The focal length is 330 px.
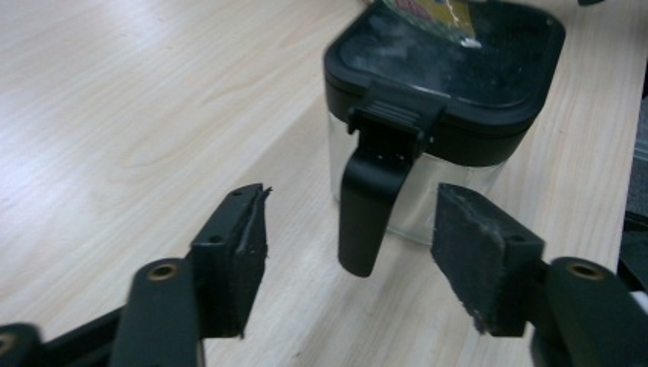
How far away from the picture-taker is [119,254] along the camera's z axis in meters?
0.170

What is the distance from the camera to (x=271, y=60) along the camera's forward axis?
268 mm

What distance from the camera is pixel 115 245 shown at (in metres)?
0.174

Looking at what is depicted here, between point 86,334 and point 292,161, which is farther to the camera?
point 292,161

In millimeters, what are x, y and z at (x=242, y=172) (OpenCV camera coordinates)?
(-49, -7, 200)

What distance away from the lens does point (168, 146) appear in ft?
0.705

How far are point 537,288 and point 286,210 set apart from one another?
13.1cm

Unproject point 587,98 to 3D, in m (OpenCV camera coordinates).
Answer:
(0.182, -0.059, 0.227)

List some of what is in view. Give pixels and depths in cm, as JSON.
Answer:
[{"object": "black lid", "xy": [451, 69], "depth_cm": 10.9}]

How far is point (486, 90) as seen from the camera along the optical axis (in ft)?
0.335

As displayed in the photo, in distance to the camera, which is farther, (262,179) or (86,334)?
(262,179)

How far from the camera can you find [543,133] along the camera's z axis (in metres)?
0.209

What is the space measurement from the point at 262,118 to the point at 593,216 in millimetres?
202

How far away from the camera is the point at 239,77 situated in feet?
0.838

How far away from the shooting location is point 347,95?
0.376 ft

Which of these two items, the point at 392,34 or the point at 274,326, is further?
the point at 274,326

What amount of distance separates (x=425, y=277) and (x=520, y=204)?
0.232 feet

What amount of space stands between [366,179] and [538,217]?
12.4 centimetres
